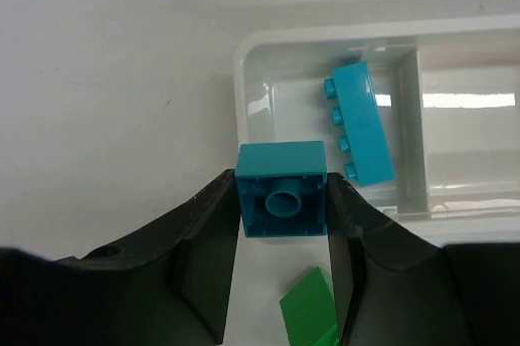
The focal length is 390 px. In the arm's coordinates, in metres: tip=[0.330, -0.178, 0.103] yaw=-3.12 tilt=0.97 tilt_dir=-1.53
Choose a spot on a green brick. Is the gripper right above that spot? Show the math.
Green brick: pixel (308, 305)
Where the gripper would land: (289, 180)
Error right in the image: about 0.004 m
Error up in the image: about -0.070 m
Image right, in the arm's axes = (cos(yaw), sin(yaw)) = (cos(-3.12), sin(-3.12)) = (-1.000, -0.022)
Image up, in the arm's axes = (-sin(yaw), cos(yaw)) = (0.022, -1.000)
Move = error right * image right + error up * image up = 0.004 * (-1.000, -0.022) + (-0.070) * (0.022, -1.000) = (-0.006, 0.070) m
Goal = tip + move = (0.330, -0.178) + (-0.006, 0.070) = (0.324, -0.108) m
Length of the move = sqrt((-0.006)^2 + 0.070^2) = 0.070 m
Lined up (within 0.02 m)? 0.070 >= 0.02, so no
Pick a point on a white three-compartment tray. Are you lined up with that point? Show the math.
White three-compartment tray: pixel (502, 107)
Where the gripper would land: (289, 180)
Error right in the image: about 0.122 m
Error up in the image: about 0.039 m
Image right, in the arm's axes = (cos(yaw), sin(yaw)) = (cos(-3.12), sin(-3.12)) = (-1.000, -0.022)
Image up, in the arm's axes = (-sin(yaw), cos(yaw)) = (0.022, -1.000)
Move = error right * image right + error up * image up = 0.122 * (-1.000, -0.022) + 0.039 * (0.022, -1.000) = (-0.121, -0.042) m
Goal = tip + move = (0.330, -0.178) + (-0.121, -0.042) = (0.209, -0.220) m
Length of the move = sqrt((-0.121)^2 + (-0.042)^2) = 0.128 m
Lined up (within 0.02 m)? 0.128 >= 0.02, so no
